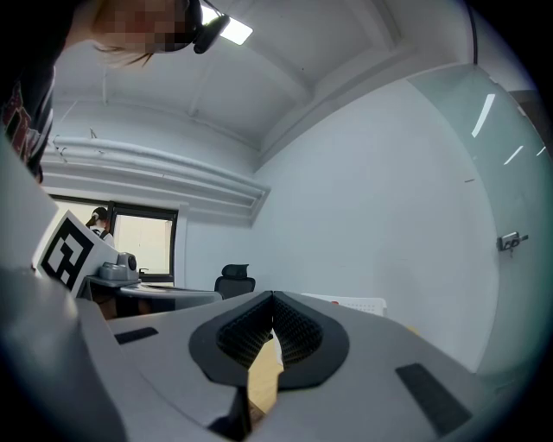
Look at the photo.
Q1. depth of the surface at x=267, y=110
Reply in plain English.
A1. The camera is separated from the surface at x=267, y=110 by 169 cm.

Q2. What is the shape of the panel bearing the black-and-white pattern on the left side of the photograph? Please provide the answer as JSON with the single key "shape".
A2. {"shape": "square"}

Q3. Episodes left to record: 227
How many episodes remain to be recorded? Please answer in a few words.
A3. 227 episodes

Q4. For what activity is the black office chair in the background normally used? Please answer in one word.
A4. Sitting

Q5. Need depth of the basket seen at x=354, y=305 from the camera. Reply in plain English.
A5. Relative to the camera, the basket seen at x=354, y=305 sits at a depth of 42 cm.

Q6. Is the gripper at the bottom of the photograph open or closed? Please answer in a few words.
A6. Closed, with the tips together

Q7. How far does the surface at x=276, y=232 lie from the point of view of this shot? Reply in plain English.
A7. Seen from the camera, the surface at x=276, y=232 lies at a depth of 151 cm.

